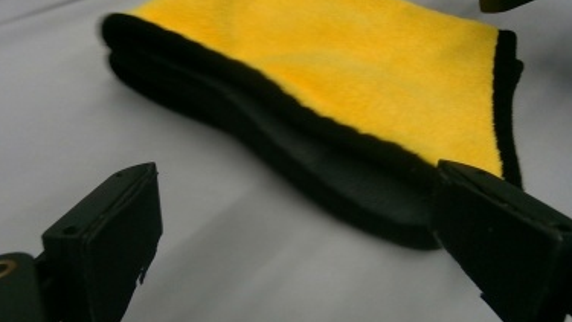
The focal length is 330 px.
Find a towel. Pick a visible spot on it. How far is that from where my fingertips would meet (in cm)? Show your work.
Where the fingertips would meet: at (289, 180), depth ~ 11.4 cm
Towel: at (359, 84), depth ~ 17.4 cm
Forward = object depth - fingertip depth = 17.4 - 11.4 = 6.0 cm
Right of the fingertips ~ 4.2 cm
Down from the fingertips ~ -4.7 cm
Total distance = sqrt(forward**2 + right**2 + down**2) = sqrt(6.0**2 + 4.2**2 + (-4.7)**2) = 8.7 cm
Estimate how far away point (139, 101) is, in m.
0.17
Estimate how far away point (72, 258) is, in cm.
6.0
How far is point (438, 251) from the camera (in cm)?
15.4
